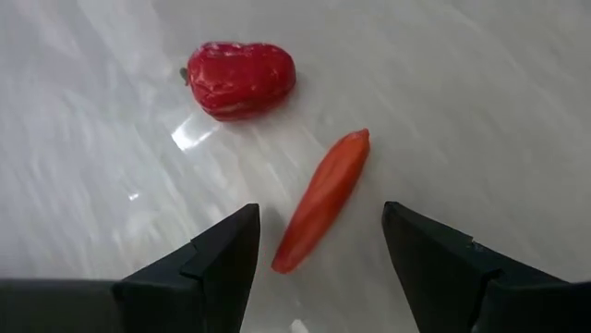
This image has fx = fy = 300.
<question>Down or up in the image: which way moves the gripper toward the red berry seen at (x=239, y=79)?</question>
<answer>up</answer>
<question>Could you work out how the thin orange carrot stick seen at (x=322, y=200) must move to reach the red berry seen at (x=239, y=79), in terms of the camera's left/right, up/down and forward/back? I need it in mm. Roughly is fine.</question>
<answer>left: 29, up: 42, back: 1</answer>
